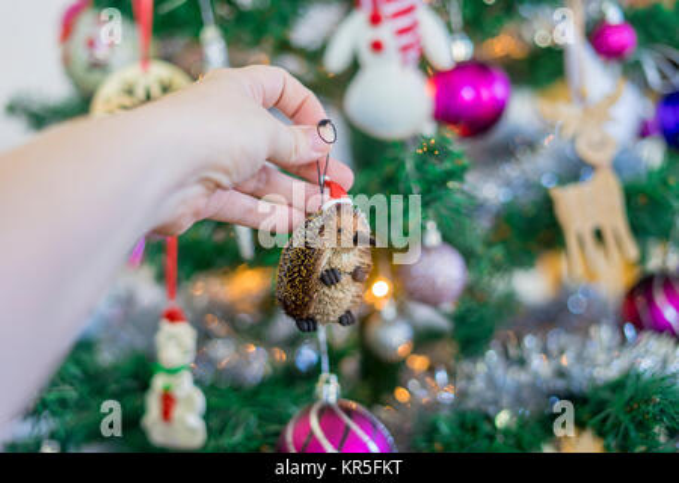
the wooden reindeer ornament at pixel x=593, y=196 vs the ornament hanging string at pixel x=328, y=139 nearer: the ornament hanging string
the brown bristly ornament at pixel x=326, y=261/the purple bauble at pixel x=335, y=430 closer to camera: the brown bristly ornament
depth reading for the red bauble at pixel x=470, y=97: 67 centimeters
